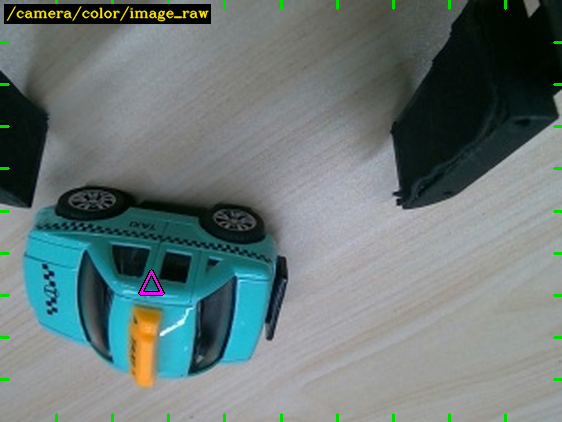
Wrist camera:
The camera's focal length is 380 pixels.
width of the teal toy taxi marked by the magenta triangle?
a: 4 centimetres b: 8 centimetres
a
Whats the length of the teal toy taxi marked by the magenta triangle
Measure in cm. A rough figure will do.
7 centimetres
